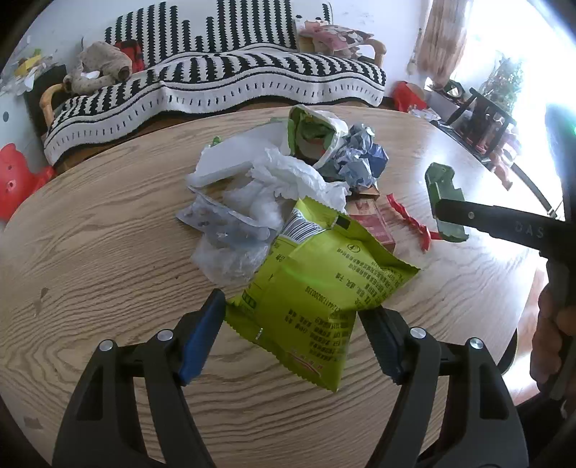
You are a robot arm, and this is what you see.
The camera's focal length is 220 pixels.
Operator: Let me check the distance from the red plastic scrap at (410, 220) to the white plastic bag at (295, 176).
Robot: 146 mm
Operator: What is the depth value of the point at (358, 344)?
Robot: 148 mm
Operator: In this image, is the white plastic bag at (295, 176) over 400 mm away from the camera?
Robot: nope
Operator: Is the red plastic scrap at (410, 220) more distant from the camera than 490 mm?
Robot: nope
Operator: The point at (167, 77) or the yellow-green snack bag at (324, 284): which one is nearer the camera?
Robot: the yellow-green snack bag at (324, 284)
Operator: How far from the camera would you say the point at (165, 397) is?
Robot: 41 mm
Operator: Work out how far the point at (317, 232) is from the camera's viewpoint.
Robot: 102 mm
